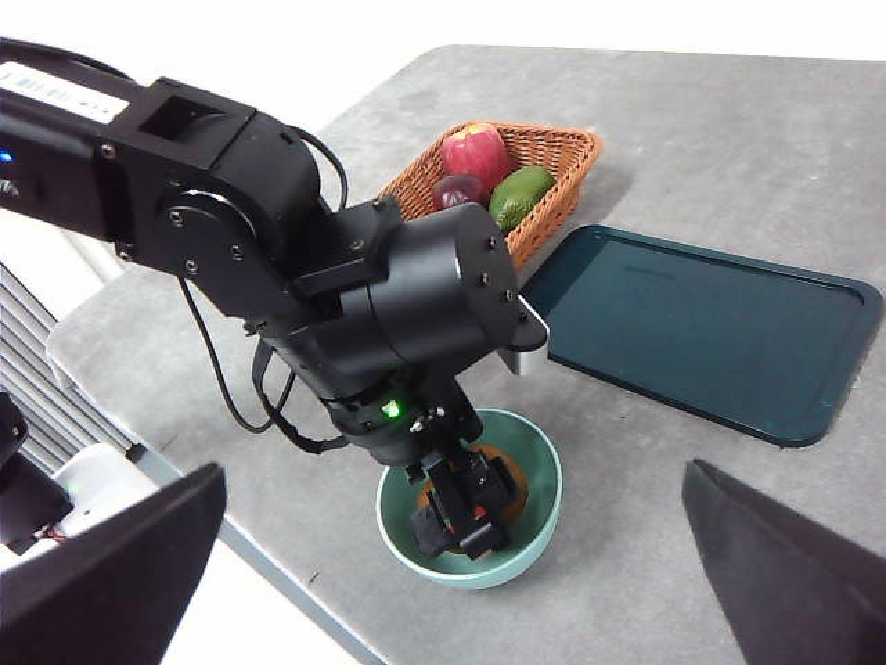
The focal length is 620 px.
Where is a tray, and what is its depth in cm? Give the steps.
Pixel: (706, 333)
Opposite edges: (545, 262), (854, 376)
Apparent size = sqrt((854 - 545)**2 + (376 - 262)**2) = 329 px
Physical size ~ 26.7 cm
Depth = focal length * physical size / apparent size = 620 * 26.7 / 329 = 50.3 cm
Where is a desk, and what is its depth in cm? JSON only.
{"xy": [775, 151], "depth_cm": 62.5}
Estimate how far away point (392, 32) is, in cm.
112.6
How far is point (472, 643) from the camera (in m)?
0.378
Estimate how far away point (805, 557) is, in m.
0.086
